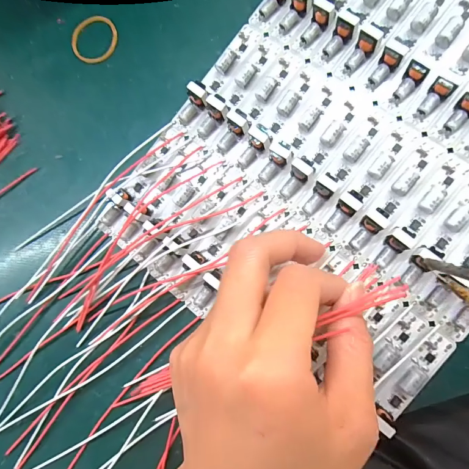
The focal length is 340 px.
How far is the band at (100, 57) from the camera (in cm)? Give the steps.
Edge pixels: (94, 15), (94, 64)
Physical span ≈ 3.1 cm
Span in pixels = 64 - 15 = 49 px
Depth = focal length * physical span / span in pixels = 340 * 3.1 / 49 = 21.5 cm
